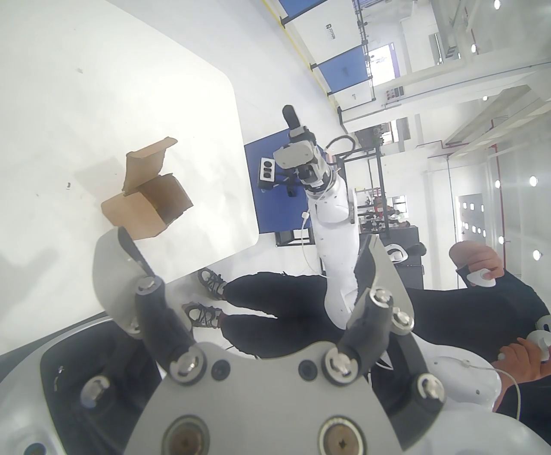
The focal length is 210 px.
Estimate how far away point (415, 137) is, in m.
6.19
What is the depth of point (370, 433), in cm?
4.5
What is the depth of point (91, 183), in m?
0.34
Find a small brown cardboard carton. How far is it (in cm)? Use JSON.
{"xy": [142, 194], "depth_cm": 30.8}
